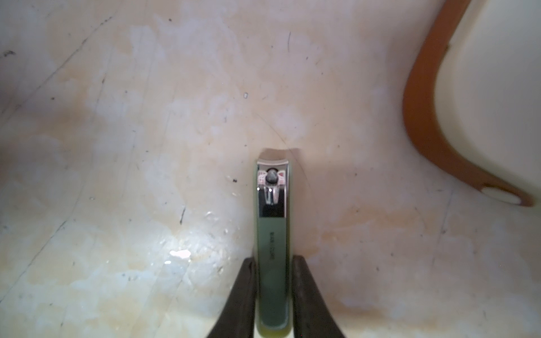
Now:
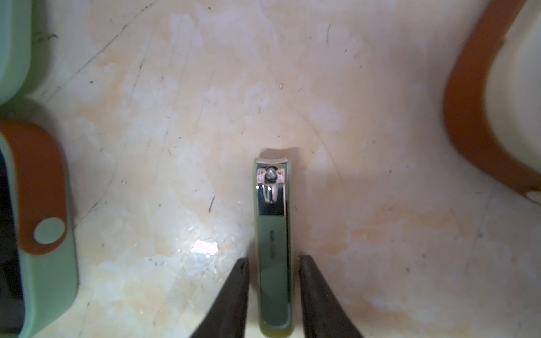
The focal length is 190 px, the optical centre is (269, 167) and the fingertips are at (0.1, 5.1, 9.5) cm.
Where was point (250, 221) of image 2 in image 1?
[222, 230]
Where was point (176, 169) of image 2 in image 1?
[145, 183]
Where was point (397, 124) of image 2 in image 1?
[360, 127]
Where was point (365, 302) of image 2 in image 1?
[338, 303]
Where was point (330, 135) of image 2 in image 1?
[296, 141]
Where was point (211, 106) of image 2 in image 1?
[177, 118]
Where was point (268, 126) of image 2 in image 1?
[235, 135]
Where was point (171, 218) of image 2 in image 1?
[142, 232]
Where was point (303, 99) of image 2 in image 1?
[267, 107]
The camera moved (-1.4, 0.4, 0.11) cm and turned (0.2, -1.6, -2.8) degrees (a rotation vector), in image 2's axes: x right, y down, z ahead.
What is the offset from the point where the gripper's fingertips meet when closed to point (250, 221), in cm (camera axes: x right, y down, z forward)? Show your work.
Match in image 1: (222, 230)
Lens distortion: small
Corrected for the turn = (222, 230) rotated by (-0.2, 1.6, 2.8) degrees = (225, 228)
Shift in x = 225 - 250 = -25 px
Pixels from centre = 225 - 269 = -44 px
Depth = (focal length * move right - pixels from centre * move ahead) / shift = (190 * (-1.4) - (-44) * 0.11) / (-25) = (-266 - (-4.84)) / (-25) = -261.16 / (-25) = 10.4 cm
Right of the camera ≈ -1.1 cm
Down from the camera ≈ 2.8 cm
Offset = (right, down, depth) - fingertips = (-1.1, 2.8, 10.4) - (0.1, 5.1, 9.5) = (-1.2, -2.3, 0.9) cm
Between the fingers? no
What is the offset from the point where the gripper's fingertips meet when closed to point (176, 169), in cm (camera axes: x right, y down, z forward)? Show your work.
Match in image 1: (145, 183)
Lens distortion: small
Corrected for the turn = (145, 183) rotated by (-0.2, 1.6, 2.8) degrees = (152, 178)
Shift in x = 152 - 176 = -24 px
Pixels from centre = 152 - 269 = -117 px
Depth = (focal length * move right - pixels from centre * move ahead) / shift = (190 * (-1.4) - (-117) * 0.11) / (-24) = (-266 - (-12.87)) / (-24) = -253.13 / (-24) = 10.5 cm
Right of the camera = (x - centre x) * depth / focal length = (176 - 269) * 10.5 / 190 = -5.1 cm
Down from the camera = (y - centre y) * depth / focal length = (169 - 167) * 10.5 / 190 = 0.1 cm
Offset = (right, down, depth) - fingertips = (-5.1, 0.1, 10.5) - (0.1, 5.1, 9.5) = (-5.2, -5.0, 1.0) cm
Between the fingers? no
